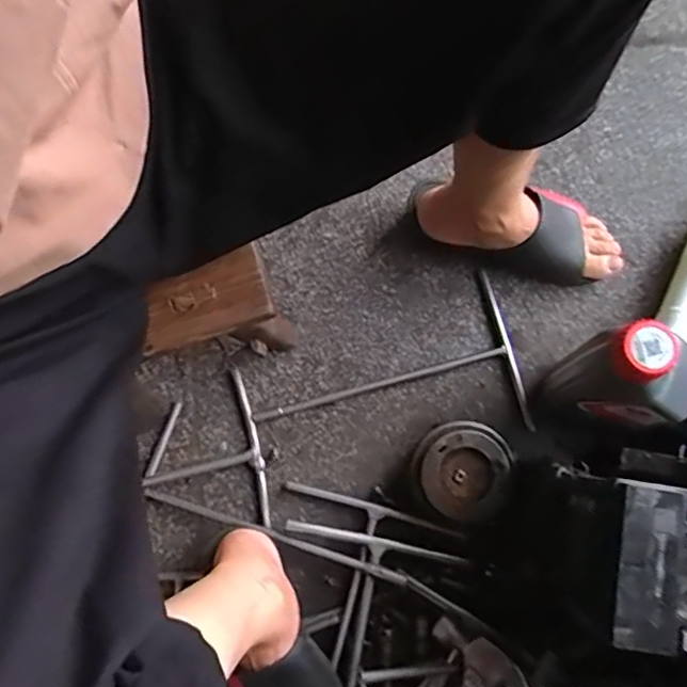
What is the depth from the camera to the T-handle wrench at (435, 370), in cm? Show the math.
Edges: (253, 418), (535, 426)
Real size across the line of sight ≈ 30.9 cm
Size in the image = √((535 − 253)² + (426 − 418)²) = 282 px
Focal length ≈ 610 px
Distance = focal length × real size / size in the image = 610 × 30.9 / 282 = 66.8 cm
